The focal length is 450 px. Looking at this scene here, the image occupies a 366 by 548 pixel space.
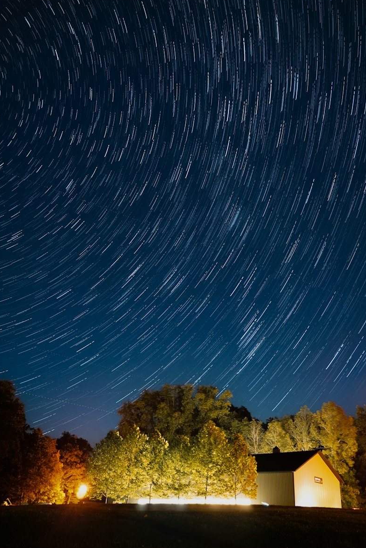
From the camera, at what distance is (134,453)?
3992 centimetres

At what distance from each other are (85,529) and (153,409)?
3905cm

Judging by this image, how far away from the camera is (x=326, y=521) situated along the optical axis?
21.7 meters

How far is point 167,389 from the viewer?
5499cm

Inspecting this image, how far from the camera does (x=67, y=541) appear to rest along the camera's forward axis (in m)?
13.5

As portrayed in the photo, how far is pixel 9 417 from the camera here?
36912 mm

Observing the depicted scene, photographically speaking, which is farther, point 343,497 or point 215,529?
point 343,497

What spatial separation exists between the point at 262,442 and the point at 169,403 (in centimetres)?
1256

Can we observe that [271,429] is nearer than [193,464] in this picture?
No

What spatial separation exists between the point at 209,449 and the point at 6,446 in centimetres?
1624

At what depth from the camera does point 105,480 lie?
4030cm

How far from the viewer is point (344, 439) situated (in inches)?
1997

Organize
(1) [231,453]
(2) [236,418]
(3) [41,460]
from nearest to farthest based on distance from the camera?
(1) [231,453] < (3) [41,460] < (2) [236,418]

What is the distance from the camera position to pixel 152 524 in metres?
18.5

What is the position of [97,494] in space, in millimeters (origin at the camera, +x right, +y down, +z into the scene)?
(-8429, 21939, 44769)

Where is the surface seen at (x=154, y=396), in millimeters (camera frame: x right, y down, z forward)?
(-3422, 14959, 54771)

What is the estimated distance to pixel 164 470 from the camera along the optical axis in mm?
38907

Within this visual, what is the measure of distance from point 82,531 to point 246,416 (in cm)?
6659

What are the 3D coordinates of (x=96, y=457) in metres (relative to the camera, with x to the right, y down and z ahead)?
(-8.00, 17.08, 42.00)

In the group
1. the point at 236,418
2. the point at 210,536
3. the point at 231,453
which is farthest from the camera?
the point at 236,418

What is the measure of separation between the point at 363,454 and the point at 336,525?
40906mm

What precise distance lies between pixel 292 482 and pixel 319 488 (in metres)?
4.62

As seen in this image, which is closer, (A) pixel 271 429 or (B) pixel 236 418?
(A) pixel 271 429
